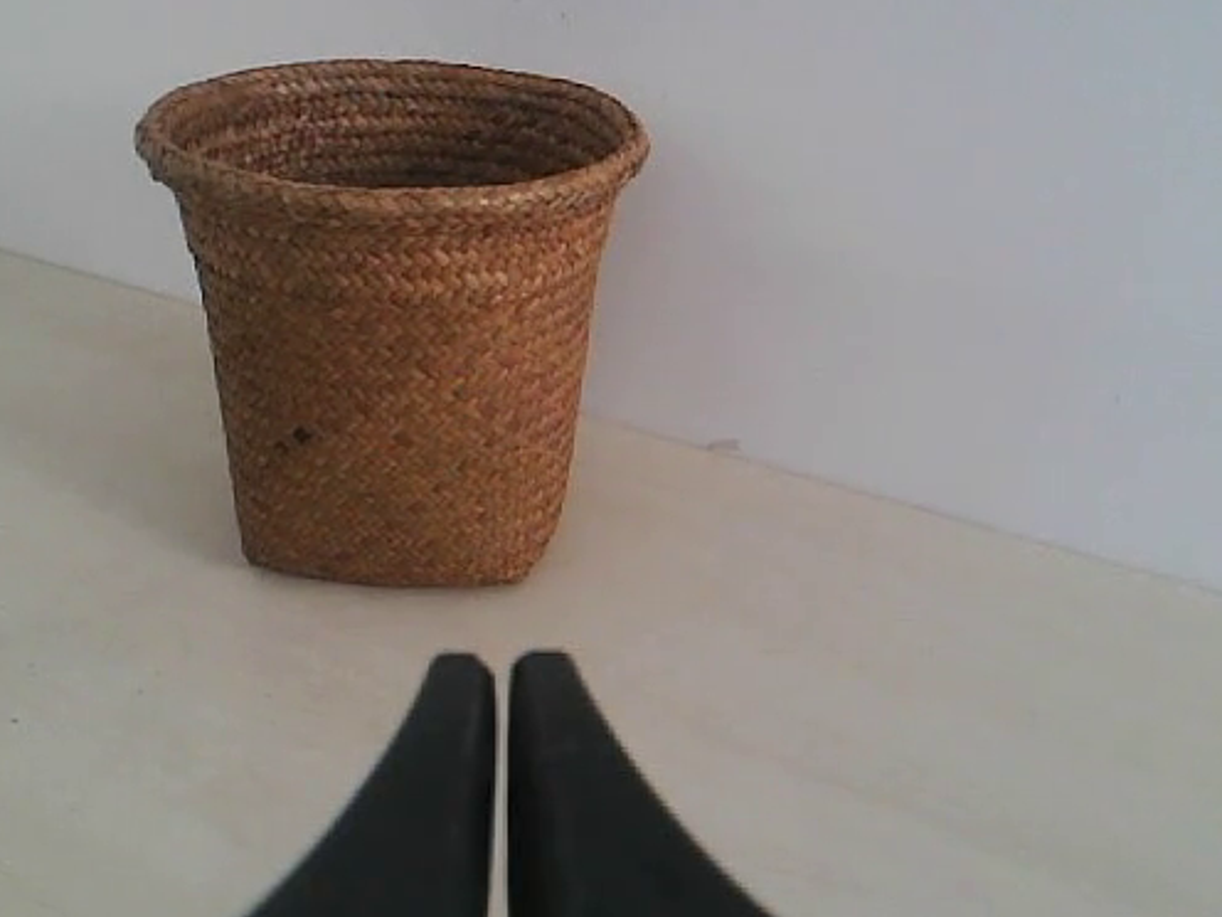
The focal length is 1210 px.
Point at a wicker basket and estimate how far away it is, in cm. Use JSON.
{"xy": [400, 218], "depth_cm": 52.8}
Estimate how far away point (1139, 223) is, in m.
0.61
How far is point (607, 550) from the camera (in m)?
0.70
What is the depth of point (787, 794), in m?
0.55
